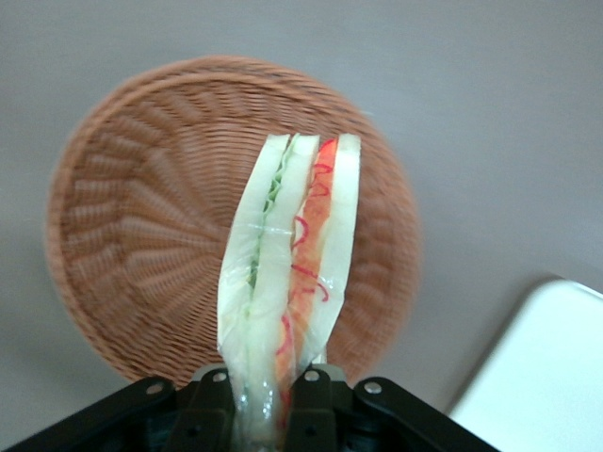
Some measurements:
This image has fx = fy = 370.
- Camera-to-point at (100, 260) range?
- 32.0 cm
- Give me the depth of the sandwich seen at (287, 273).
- 14.2 cm
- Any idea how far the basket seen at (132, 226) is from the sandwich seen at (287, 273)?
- 23.6 cm
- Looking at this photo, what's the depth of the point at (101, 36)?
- 30.3 cm
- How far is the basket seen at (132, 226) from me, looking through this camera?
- 32.5 cm
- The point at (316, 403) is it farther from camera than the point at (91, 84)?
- No
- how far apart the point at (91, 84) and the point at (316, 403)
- 33.0 cm
